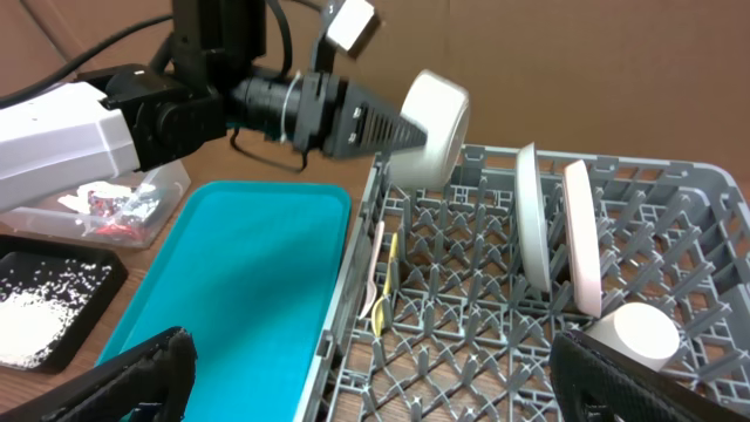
> How far forward of the tool tip is the white plate at [530, 203], along the tool axis? I need it in cm. Leave out the unit.
28.9
> For the next grasp on the white plate at [530, 203], shift left or shift right?
right
